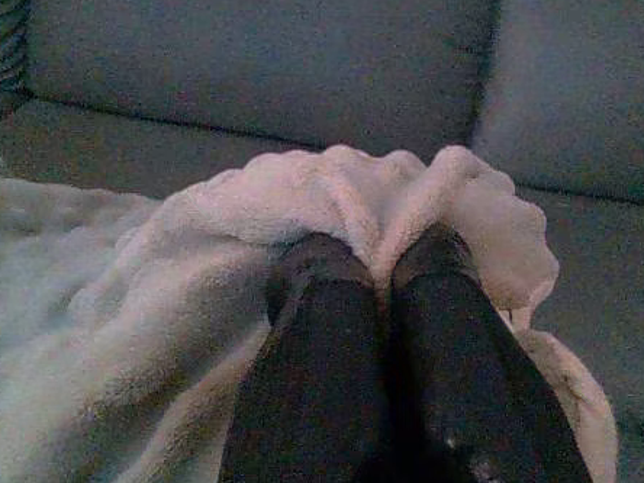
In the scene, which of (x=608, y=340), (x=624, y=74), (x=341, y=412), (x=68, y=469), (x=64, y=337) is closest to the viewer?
(x=341, y=412)

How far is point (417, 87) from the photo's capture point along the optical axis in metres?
0.662

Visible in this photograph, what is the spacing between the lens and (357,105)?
2.178ft

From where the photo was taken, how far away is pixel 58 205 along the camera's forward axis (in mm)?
175

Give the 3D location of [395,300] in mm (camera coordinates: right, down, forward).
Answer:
(10, 8, 81)

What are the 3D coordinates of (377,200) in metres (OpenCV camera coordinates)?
(0.009, -0.007, 0.100)

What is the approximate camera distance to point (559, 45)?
633 millimetres

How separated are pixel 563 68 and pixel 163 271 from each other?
637 millimetres

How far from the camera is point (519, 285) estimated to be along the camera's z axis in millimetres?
125

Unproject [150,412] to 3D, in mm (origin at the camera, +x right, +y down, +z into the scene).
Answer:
(-27, 27, 94)

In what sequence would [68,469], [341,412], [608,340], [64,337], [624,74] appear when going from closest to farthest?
[341,412] < [68,469] < [64,337] < [608,340] < [624,74]

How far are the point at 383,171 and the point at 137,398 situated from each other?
0.058 m

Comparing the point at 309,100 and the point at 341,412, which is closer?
the point at 341,412

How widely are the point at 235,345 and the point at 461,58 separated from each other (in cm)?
62.1

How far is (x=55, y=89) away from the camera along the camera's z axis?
0.687 meters

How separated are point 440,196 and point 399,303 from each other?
3.0 cm

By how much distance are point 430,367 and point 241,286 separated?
0.048 metres

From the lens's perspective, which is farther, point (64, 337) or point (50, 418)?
point (64, 337)

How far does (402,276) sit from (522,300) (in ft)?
0.177

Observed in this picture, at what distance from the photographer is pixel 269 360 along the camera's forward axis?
0.223ft

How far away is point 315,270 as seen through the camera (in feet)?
0.265

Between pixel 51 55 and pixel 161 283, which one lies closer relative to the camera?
pixel 161 283

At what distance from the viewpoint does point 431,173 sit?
108mm
